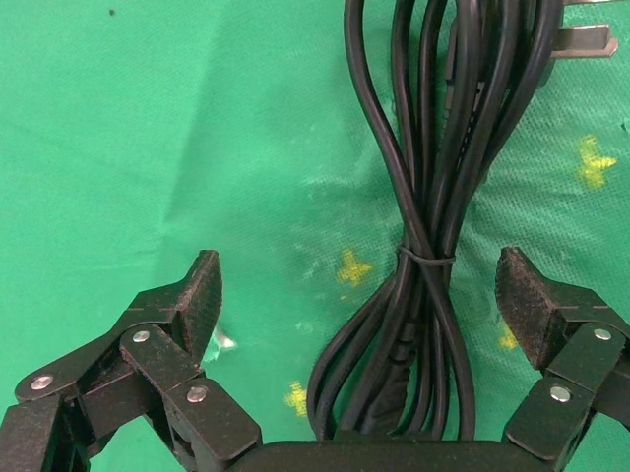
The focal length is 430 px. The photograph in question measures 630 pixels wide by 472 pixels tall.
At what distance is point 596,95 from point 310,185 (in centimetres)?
11.1

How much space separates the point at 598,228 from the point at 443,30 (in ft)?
0.304

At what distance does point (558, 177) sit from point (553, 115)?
2.3 centimetres

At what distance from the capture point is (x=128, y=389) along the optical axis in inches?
4.00

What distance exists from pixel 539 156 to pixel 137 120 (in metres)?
0.173

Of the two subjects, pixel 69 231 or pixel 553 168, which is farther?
pixel 69 231

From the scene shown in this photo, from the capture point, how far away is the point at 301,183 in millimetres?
183

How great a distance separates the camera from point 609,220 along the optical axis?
153 mm

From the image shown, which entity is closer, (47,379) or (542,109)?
(47,379)

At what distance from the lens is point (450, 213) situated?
0.146 meters

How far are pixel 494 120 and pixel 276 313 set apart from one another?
0.405 feet

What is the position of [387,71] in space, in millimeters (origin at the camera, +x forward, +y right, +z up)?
(164, 28, 64)

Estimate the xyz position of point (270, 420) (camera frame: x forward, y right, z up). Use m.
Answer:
(0.210, -0.022, -0.091)

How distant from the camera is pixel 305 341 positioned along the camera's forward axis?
0.197 m

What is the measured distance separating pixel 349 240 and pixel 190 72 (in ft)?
0.335

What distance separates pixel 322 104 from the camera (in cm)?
17.7

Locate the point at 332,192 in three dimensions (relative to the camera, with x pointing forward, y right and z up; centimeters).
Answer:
(18.0, 0.7, 1.8)

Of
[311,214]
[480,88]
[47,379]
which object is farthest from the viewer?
[311,214]

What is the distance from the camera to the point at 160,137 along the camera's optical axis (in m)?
0.200

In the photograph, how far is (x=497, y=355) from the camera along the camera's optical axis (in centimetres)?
17.5

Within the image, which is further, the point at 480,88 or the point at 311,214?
the point at 311,214

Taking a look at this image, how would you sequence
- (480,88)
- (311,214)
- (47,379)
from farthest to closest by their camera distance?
(311,214) → (480,88) → (47,379)

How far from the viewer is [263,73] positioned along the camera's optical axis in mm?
183
